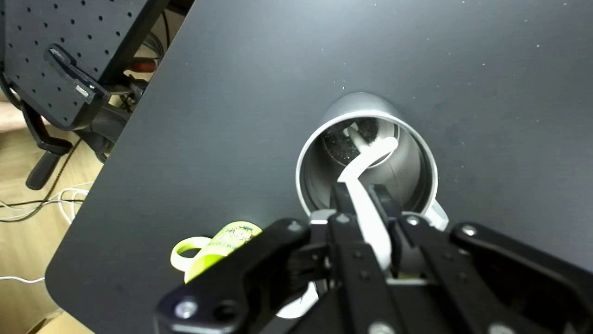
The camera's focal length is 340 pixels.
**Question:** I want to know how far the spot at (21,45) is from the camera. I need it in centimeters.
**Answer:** I'd estimate 47.6 centimeters.

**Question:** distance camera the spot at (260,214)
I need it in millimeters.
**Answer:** The camera is 480 millimeters from the spot at (260,214).

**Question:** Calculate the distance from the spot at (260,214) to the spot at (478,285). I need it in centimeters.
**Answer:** Best guess: 40.7 centimeters.

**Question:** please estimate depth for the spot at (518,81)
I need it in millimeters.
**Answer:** 386 millimeters or so.

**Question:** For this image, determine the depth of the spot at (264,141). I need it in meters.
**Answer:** 0.452 meters.

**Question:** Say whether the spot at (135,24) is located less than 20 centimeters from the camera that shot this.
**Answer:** nope

